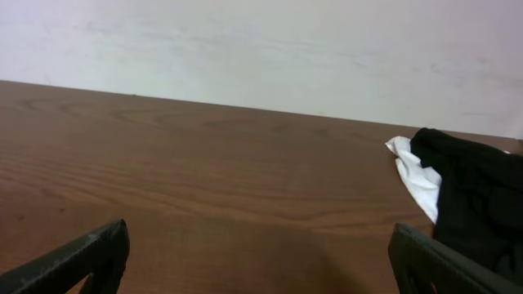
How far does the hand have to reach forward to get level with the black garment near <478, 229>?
18.2 cm
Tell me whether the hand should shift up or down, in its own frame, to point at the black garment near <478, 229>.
down
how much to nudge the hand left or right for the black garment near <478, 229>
right: 26.9 cm
